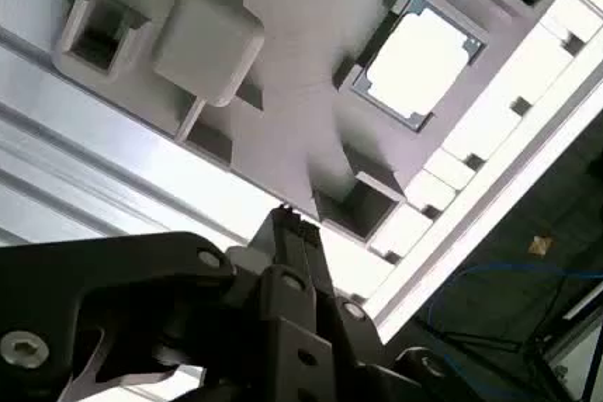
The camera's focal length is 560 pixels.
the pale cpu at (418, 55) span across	4.3 cm
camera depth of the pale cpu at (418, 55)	28.7 cm
